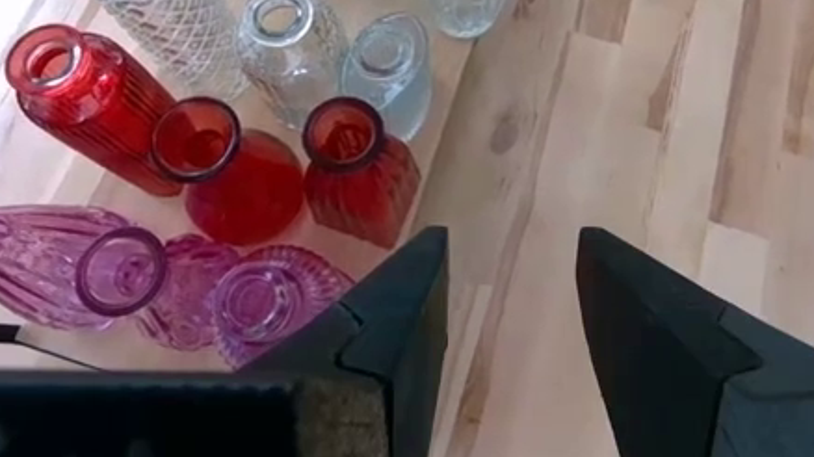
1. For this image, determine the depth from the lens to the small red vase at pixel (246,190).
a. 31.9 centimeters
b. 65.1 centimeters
a
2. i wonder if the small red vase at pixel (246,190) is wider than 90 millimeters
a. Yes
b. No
b
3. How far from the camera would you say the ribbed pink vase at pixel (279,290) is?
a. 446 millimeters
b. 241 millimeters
b
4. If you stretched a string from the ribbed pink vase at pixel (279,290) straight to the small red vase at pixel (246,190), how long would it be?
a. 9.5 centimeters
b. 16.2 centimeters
a
